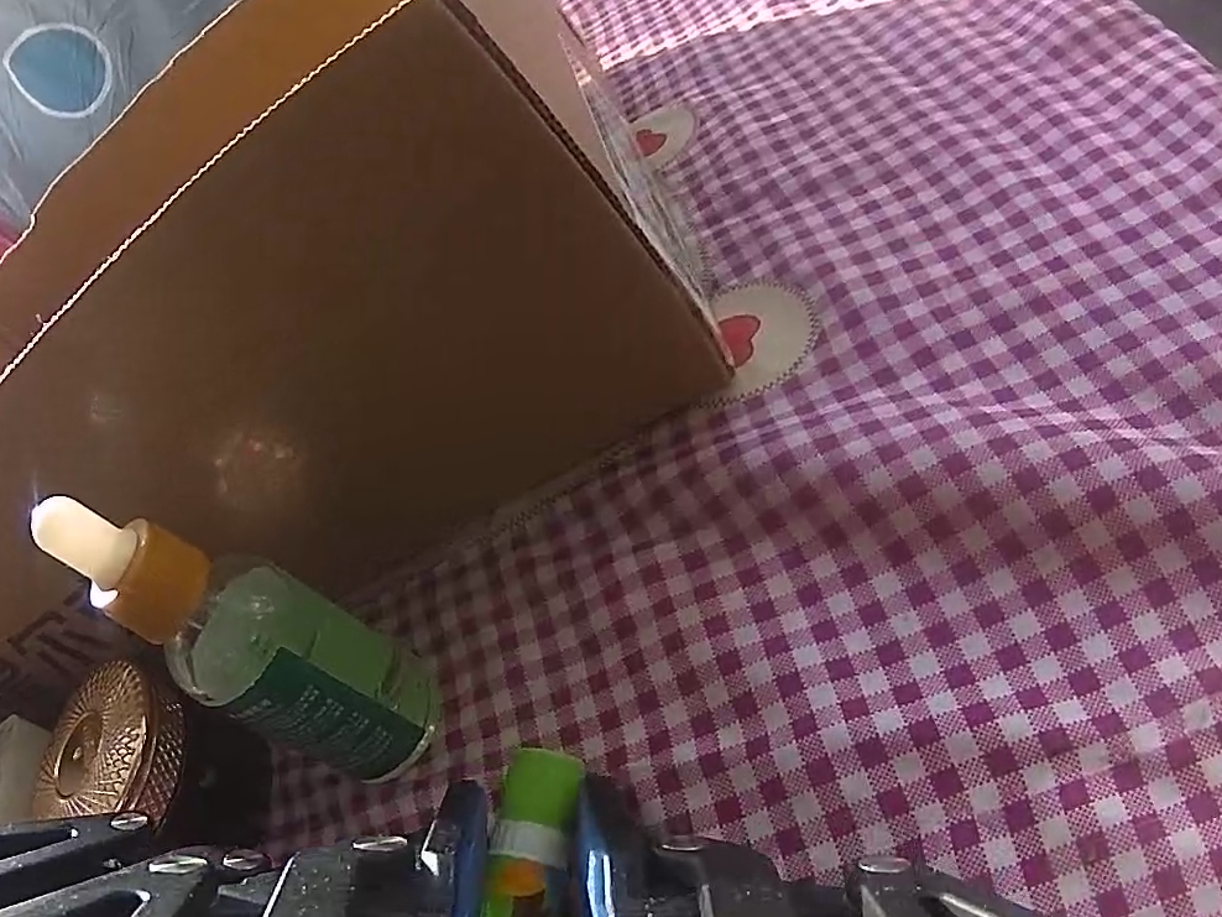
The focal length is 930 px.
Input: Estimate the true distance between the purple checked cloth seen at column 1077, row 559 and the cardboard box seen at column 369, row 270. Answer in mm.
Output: 133
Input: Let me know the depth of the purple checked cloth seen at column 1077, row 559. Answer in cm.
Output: 12.9
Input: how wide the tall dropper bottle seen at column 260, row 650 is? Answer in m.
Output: 0.030
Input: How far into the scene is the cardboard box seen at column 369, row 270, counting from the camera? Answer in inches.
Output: 6.4
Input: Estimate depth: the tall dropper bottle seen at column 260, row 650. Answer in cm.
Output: 16.6
